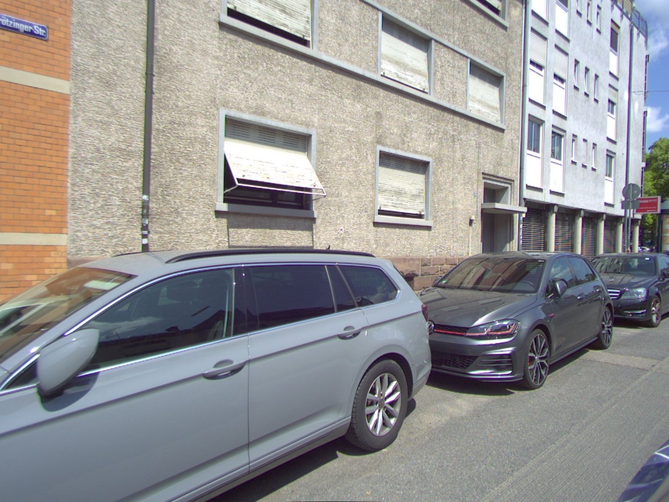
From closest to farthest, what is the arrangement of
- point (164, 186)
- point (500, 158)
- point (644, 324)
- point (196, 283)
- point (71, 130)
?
point (196, 283)
point (71, 130)
point (164, 186)
point (644, 324)
point (500, 158)

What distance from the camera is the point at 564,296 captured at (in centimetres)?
509

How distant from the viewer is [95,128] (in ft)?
18.8

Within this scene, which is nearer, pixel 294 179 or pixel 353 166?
pixel 294 179

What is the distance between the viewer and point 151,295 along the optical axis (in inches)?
132

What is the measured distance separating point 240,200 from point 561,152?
13.3m

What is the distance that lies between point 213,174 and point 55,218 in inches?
90.4

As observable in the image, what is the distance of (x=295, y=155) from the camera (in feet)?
26.0

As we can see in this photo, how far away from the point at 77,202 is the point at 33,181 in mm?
535

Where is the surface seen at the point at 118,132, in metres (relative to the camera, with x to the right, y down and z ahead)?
(-3.09, -1.63, 5.91)

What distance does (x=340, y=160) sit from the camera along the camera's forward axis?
8489 mm

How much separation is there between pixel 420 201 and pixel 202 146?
5.59 metres

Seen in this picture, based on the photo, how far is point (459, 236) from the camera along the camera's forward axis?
11228 millimetres

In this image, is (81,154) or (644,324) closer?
(81,154)

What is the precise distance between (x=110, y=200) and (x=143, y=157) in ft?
2.46

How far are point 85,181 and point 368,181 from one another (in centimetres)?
539

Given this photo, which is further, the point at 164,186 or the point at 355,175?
the point at 355,175

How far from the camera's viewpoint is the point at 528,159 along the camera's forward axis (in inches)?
532

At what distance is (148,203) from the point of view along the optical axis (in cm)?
612

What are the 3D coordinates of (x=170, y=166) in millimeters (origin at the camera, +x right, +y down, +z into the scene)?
(-2524, -1256, 6386)

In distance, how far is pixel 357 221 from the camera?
29.1 ft

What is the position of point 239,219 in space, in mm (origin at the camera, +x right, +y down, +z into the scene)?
(-1635, -519, 7144)

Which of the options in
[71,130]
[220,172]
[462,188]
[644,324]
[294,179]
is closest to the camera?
[71,130]
